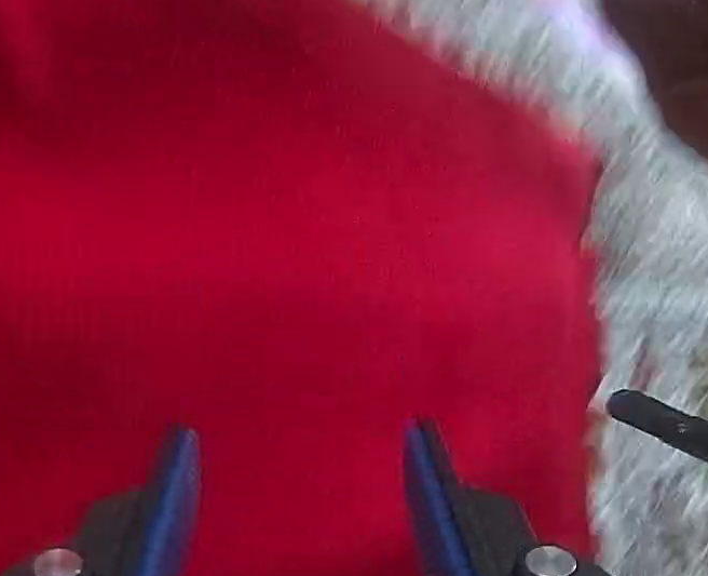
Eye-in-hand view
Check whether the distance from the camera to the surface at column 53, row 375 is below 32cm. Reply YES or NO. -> YES
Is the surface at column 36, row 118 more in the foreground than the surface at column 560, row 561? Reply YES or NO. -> NO
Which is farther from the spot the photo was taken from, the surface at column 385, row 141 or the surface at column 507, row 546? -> surface at column 385, row 141
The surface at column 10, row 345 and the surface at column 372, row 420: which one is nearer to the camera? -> surface at column 10, row 345
